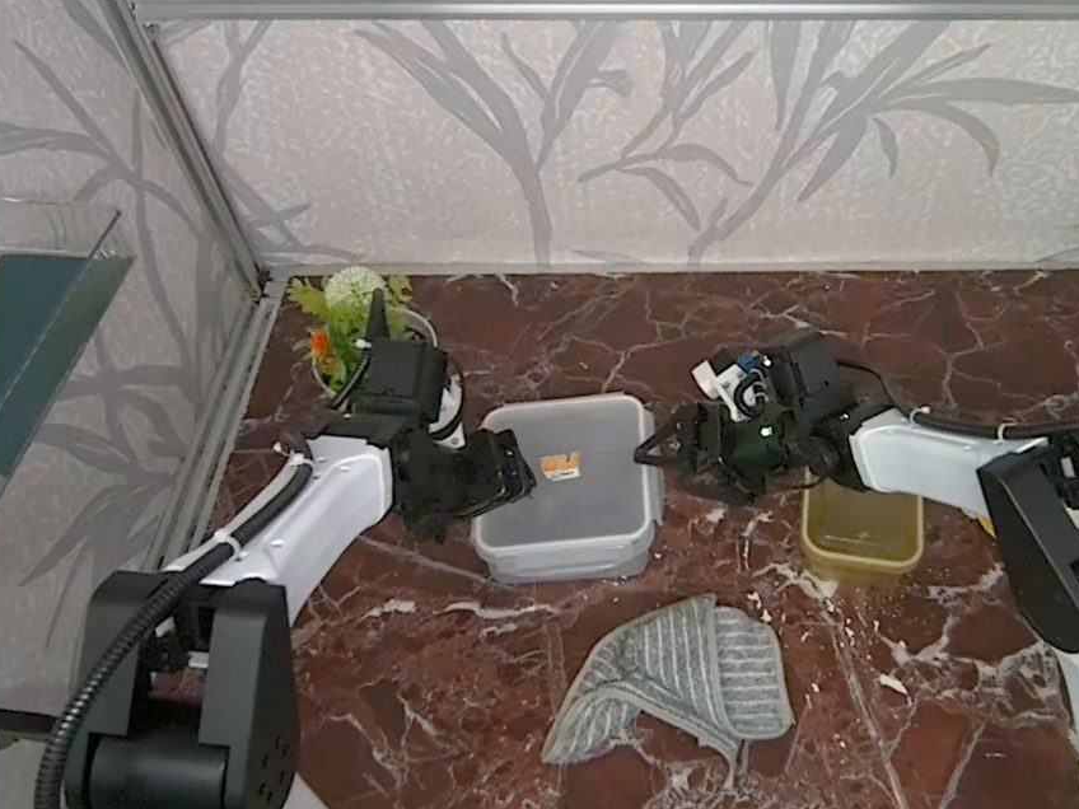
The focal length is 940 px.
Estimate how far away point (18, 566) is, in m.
0.842
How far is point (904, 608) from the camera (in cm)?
93.8
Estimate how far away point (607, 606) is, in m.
0.943
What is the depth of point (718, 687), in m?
0.825
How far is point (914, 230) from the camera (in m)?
1.236
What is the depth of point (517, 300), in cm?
120.9
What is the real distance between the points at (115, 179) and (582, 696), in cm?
71.7
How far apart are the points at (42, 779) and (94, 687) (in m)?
0.041
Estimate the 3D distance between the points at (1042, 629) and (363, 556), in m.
0.674
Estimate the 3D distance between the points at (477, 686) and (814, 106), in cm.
72.9
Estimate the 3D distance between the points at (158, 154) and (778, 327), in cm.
75.2
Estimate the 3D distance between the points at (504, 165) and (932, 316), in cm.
56.9
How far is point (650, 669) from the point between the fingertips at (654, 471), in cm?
20.5
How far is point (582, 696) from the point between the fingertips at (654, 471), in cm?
23.0
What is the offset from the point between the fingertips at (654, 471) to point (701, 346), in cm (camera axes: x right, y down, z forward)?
5.7, -13.0, 19.2
